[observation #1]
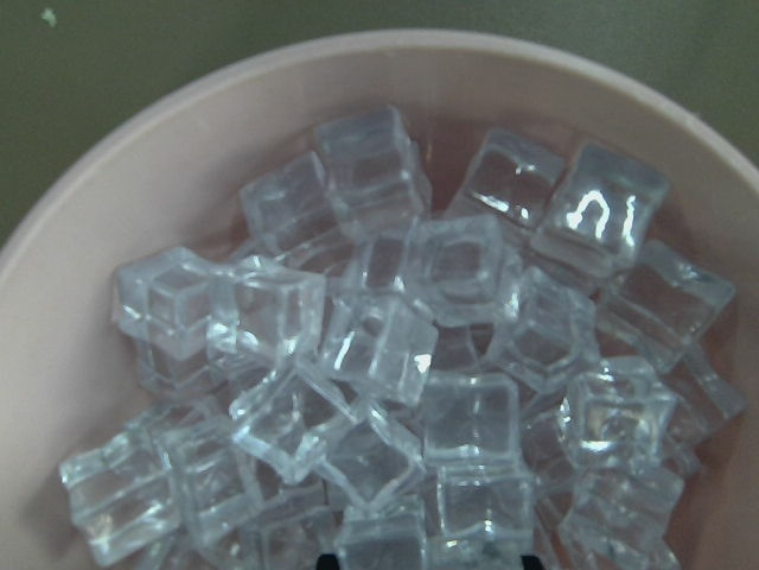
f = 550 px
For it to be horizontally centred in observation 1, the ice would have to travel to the left.
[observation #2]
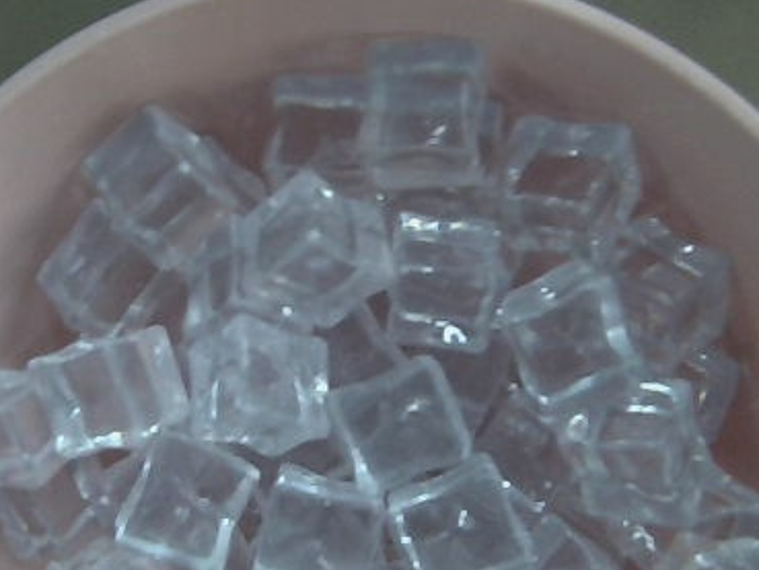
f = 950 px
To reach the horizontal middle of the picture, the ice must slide right.
